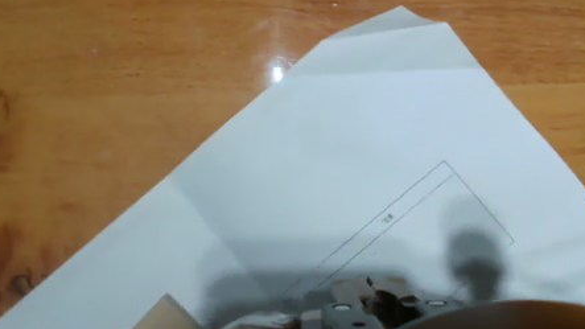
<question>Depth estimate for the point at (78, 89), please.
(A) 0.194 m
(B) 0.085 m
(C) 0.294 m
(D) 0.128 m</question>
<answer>C</answer>
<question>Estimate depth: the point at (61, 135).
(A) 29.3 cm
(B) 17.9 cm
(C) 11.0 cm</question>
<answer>A</answer>
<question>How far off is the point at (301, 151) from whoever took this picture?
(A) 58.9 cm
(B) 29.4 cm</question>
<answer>B</answer>
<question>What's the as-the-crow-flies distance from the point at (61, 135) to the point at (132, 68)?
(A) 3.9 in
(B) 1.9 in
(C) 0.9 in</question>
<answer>B</answer>
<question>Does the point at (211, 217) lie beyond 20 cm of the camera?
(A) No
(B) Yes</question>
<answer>B</answer>
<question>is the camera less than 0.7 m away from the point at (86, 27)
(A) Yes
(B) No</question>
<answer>A</answer>
